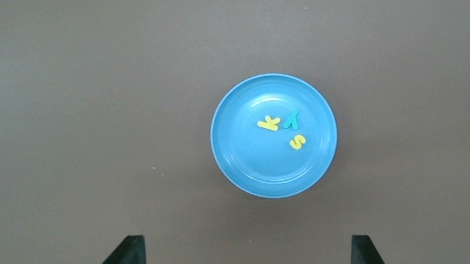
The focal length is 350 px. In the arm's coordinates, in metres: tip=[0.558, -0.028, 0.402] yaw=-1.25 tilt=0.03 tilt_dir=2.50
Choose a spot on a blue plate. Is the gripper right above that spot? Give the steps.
Blue plate: pixel (273, 129)
Going straight down, the gripper lands at: (272, 123)
Offset right in the picture ≈ 0.002 m
Offset up in the picture ≈ -0.010 m
Picture right, in the arm's axes = (cos(yaw), sin(yaw)) = (cos(-1.25), sin(-1.25)) = (0.315, -0.949)
Picture up, in the arm's axes = (-sin(yaw), cos(yaw)) = (0.949, 0.315)
Move = offset right * picture right + offset up * picture up = 0.002 * (0.315, -0.949) + (-0.010) * (0.949, 0.315) = (-0.009, -0.005) m
New position = tip + move = (0.558, -0.028) + (-0.009, -0.005) = (0.549, -0.033) m
Length of the move = sqrt((-0.009)^2 + (-0.005)^2) = 0.010 m
Lined up (within 0.02 m)? 0.010 < 0.02, so yes
